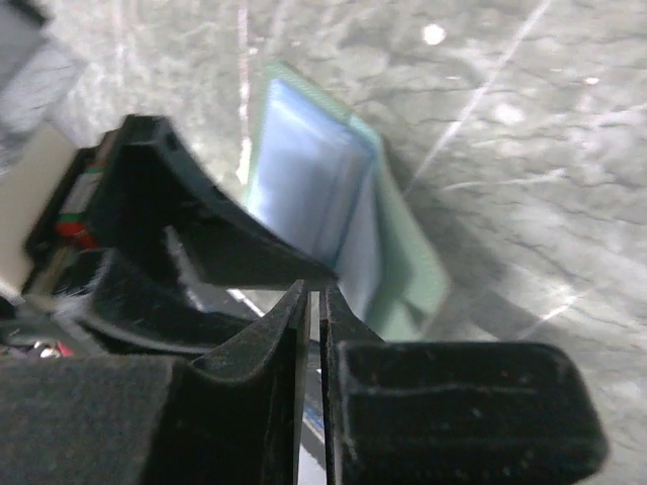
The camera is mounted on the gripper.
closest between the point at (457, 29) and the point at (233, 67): point at (457, 29)
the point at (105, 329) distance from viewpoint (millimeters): 117
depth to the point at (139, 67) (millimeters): 325
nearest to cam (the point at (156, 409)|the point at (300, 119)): point at (156, 409)
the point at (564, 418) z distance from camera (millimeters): 30
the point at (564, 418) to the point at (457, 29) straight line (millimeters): 139
